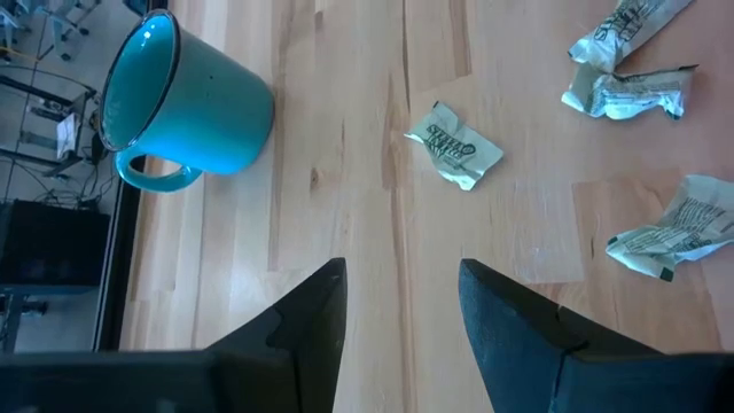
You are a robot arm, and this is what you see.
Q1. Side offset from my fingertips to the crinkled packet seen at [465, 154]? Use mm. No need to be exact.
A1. Right 44 mm

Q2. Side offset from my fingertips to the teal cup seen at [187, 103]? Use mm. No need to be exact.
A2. Left 139 mm

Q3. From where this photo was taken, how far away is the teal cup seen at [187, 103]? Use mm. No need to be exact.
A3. 258 mm

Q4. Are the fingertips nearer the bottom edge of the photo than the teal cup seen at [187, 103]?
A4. Yes

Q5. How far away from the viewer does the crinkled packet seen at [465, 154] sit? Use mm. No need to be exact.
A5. 216 mm

